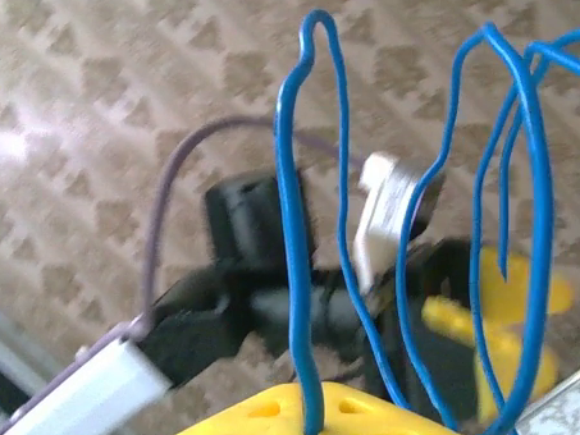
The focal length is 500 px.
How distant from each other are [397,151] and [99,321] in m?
0.515

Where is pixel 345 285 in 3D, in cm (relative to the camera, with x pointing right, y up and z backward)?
(3.6, -4.4, -32.3)

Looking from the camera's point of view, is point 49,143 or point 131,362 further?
point 49,143

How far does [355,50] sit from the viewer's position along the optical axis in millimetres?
627

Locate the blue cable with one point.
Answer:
(296, 232)

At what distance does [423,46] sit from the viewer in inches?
24.22

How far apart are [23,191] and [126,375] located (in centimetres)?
47.7

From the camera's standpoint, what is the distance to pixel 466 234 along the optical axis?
0.666 m

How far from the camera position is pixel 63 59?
0.677 m

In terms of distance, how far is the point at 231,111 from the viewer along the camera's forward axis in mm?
666

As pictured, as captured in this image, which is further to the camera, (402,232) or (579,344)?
(579,344)

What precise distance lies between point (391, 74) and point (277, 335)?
0.408 m

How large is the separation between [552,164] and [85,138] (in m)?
0.627

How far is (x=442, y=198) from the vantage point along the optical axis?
659mm

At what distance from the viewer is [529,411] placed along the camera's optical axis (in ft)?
2.066

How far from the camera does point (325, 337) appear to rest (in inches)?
12.61

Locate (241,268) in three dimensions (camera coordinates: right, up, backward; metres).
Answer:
(-0.033, -0.035, -0.345)

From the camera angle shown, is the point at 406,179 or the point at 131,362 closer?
the point at 406,179
